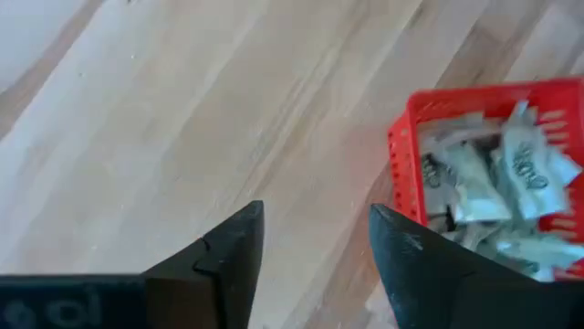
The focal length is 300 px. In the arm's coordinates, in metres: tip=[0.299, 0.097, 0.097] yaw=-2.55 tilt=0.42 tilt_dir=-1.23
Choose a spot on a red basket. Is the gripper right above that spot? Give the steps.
Red basket: at (554, 95)
Where the gripper would land: (293, 203)
Error right in the image ≈ 0.160 m
Error up in the image ≈ 0.067 m
Image right, in the arm's axes = (cos(yaw), sin(yaw)) = (cos(-2.55), sin(-2.55)) = (-0.830, -0.558)
Image up, in the arm's axes = (-sin(yaw), cos(yaw)) = (0.558, -0.830)
Move = error right × image right + error up × image up = 0.160 × (-0.830, -0.558) + 0.067 × (0.558, -0.830) = (-0.095, -0.145) m
Goal = tip + move = (0.299, 0.097) + (-0.095, -0.145) = (0.204, -0.048) m
Length of the move = √((-0.095)² + (-0.145)²) = 0.173 m
Lined up (within 0.02 m)? 0.173 ≥ 0.02, so no
